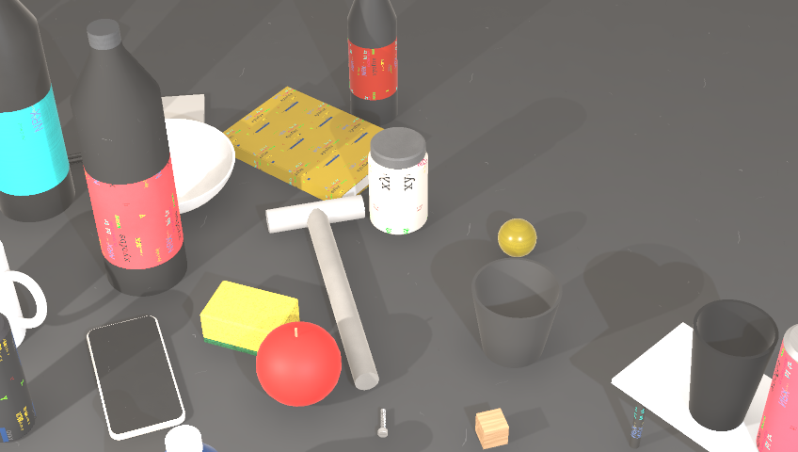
**So how far away from us is the bottle at 128,167 in this picture?**
~1.27 m.

**Could you tell me how far apart the bottle at 128,167 and the spot at 795,44 really are?**
~0.96 m.

**Which is at less depth: the jar at 398,181 or the block at 491,428?**
The block.

**I wonder if the sponge at 245,316 is further away from the camera than the spot at 242,47. (Y/N)**
N.

**Can you tell if the spot at 50,297 is closer to the camera than the spot at 525,46? (Y/N)**
Y.

